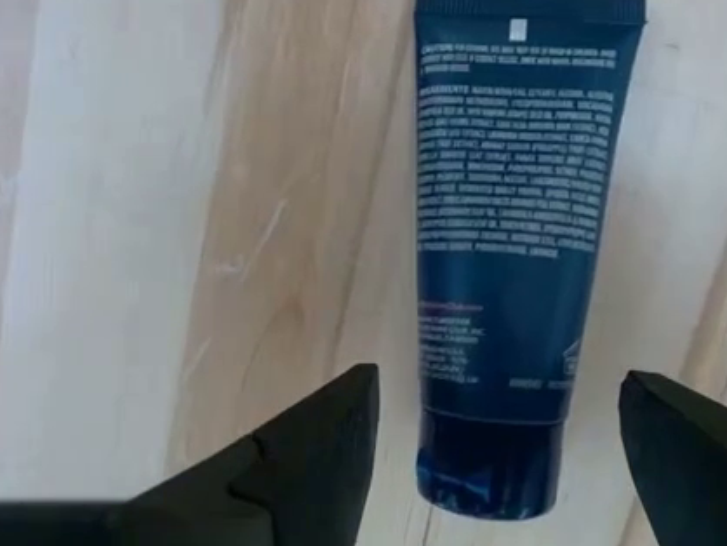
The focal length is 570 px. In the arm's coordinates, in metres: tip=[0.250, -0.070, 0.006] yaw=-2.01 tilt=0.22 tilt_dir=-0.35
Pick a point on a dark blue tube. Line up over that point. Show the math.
Dark blue tube: pixel (524, 53)
Spot straight below the gripper: (500, 387)
Error right in the picture ≈ 0.003 m
Error up in the picture ≈ 0.063 m
Picture right, in the arm's axes = (cos(yaw), sin(yaw)) = (cos(-2.01), sin(-2.01)) = (-0.425, -0.905)
Picture up, in the arm's axes = (-sin(yaw), cos(yaw)) = (0.905, -0.425)
Move = error right · picture right + error up · picture up = 0.003 · (-0.425, -0.905) + 0.063 · (0.905, -0.425) = (0.056, -0.029) m
Target = tip + move = (0.250, -0.070) + (0.056, -0.029) = (0.306, -0.099) m
Length of the move = √(0.056² + (-0.029)²) = 0.063 m
Lined up before the move (within 0.02 m)? 0.063 ≥ 0.02, so no
